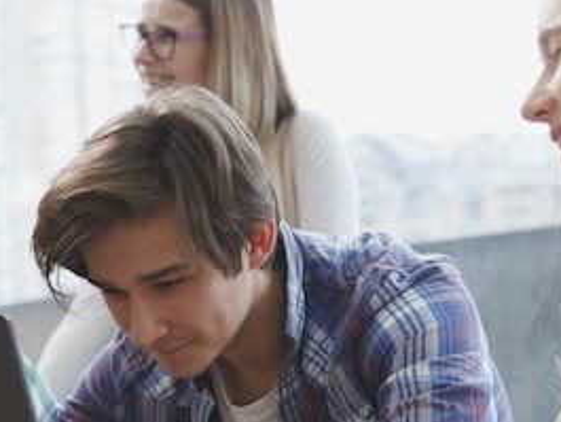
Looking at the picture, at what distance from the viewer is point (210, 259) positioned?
1693 millimetres

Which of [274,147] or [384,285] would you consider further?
[274,147]

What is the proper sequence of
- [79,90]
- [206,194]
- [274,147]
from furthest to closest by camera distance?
1. [79,90]
2. [274,147]
3. [206,194]

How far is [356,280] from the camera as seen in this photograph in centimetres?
184

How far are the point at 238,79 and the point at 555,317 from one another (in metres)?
0.71

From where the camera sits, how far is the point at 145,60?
9.06 ft

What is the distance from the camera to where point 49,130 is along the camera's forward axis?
3.59 meters

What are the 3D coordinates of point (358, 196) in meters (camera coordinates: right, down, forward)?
(0.15, -0.03, 2.81)

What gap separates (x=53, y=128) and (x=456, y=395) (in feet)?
6.90

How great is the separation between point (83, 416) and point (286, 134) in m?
0.85

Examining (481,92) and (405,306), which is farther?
(481,92)

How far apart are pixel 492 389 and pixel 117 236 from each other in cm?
47

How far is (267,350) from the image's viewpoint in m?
1.85

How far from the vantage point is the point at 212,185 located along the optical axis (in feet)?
5.58

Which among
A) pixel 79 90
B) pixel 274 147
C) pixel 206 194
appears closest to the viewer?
pixel 206 194

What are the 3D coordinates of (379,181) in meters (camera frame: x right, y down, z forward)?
(0.20, -0.06, 2.92)

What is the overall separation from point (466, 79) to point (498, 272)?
0.36 m

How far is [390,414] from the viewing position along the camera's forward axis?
5.48 feet

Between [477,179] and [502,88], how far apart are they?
17 cm

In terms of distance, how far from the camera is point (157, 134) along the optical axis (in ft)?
5.72

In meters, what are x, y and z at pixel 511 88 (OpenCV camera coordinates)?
(0.42, -0.22, 2.70)

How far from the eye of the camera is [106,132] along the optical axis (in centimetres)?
175
